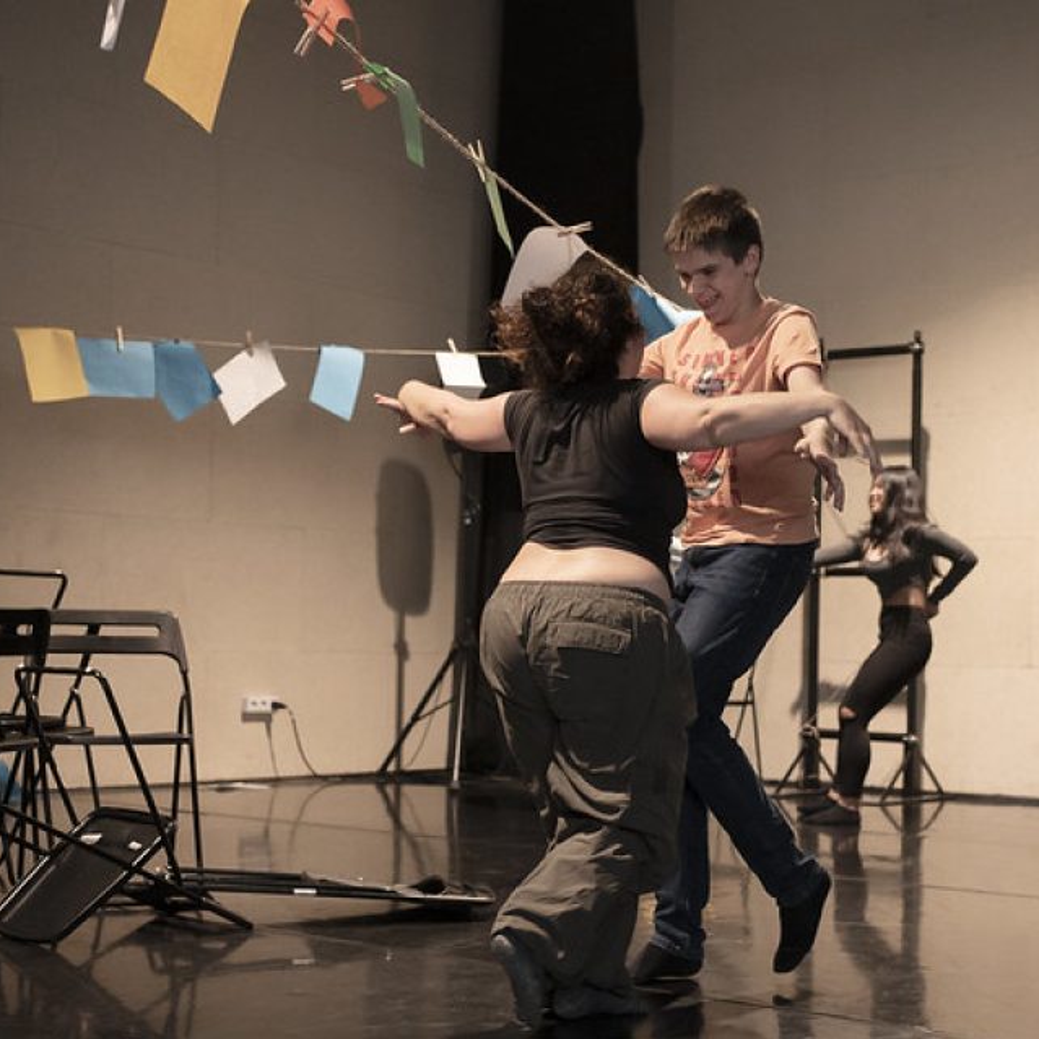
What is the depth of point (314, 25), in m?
4.047
